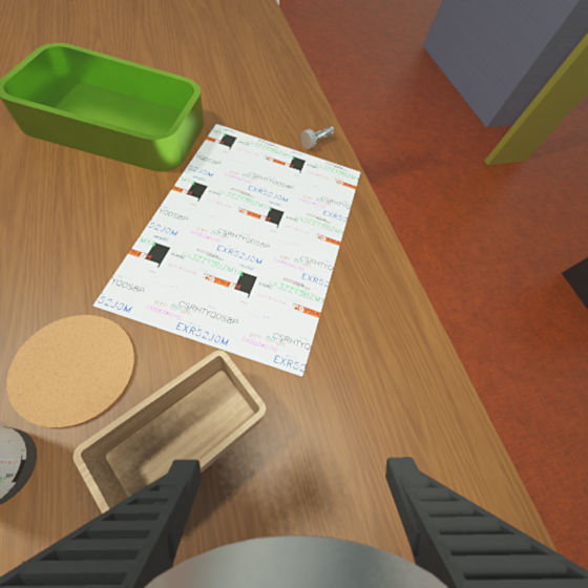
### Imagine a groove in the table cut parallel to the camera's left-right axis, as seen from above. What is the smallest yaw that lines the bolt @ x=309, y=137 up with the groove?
38°

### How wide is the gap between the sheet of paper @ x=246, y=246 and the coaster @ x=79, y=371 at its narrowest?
0.3 inches

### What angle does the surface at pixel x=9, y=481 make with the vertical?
0°

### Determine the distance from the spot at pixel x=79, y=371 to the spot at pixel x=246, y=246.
7.8 inches

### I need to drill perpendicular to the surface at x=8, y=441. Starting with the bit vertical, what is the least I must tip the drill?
90°

